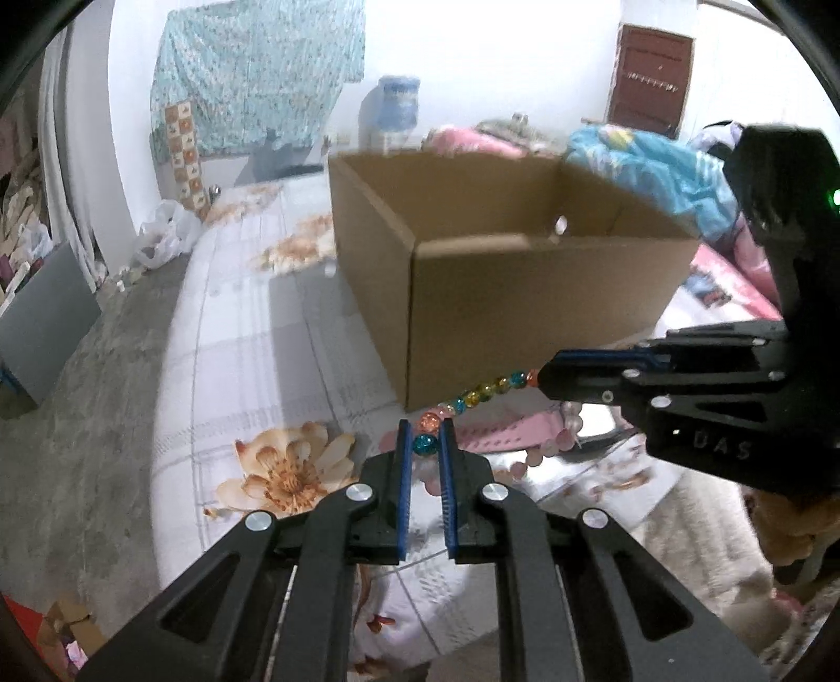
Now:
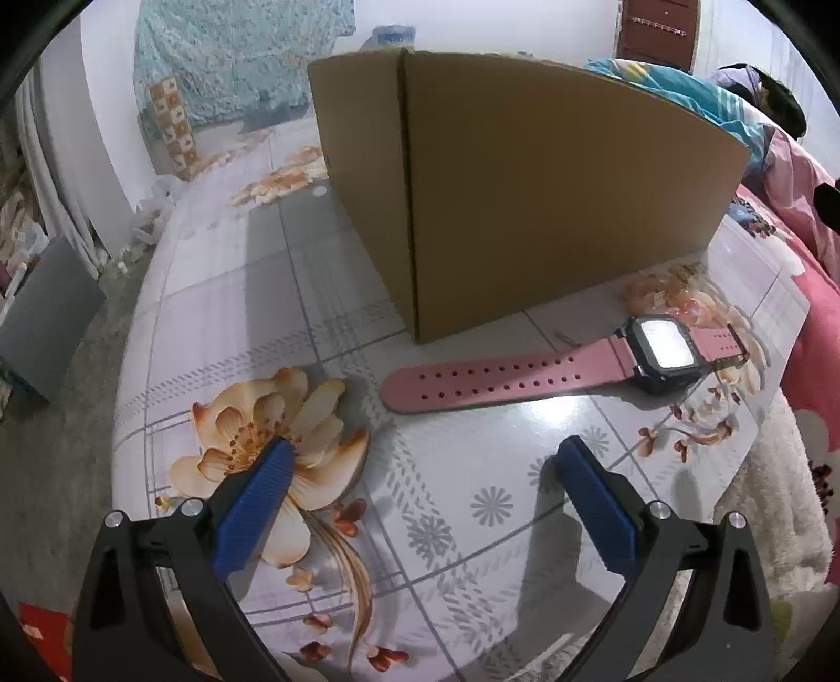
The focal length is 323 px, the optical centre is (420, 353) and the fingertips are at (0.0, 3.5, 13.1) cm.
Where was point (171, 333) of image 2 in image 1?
[209, 381]
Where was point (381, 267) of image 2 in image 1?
[383, 352]
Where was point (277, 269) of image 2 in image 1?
[298, 339]
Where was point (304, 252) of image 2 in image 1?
[320, 329]
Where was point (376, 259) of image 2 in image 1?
[379, 345]
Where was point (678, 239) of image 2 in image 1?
[626, 323]
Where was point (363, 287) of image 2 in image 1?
[367, 364]
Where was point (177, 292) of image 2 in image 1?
[210, 345]
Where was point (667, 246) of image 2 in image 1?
[616, 329]
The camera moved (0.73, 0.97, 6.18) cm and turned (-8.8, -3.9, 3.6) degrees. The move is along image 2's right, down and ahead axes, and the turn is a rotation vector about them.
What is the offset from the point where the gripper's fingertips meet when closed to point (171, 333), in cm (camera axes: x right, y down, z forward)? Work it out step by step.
In image 1: (209, 381)
Lens distortion: too large to triangulate
Estimated depth ~ 14.8 cm
Right of the camera ~ -14.6 cm
Down from the camera ~ -1.2 cm
Offset = (right, down, depth) - fingertips = (-14.6, -1.2, 14.8) - (0.0, 3.5, 13.1) = (-14.6, -4.7, 1.7) cm
Between the fingers? no
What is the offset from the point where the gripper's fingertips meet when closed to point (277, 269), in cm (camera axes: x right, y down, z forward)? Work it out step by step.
In image 1: (298, 339)
Lens distortion: too large to triangulate
Estimated depth ~ 17.7 cm
Right of the camera ~ -8.6 cm
Down from the camera ~ -5.1 cm
Offset = (right, down, depth) - fingertips = (-8.6, -5.1, 17.7) - (0.0, 3.5, 13.1) = (-8.6, -8.6, 4.6) cm
Between the fingers? no
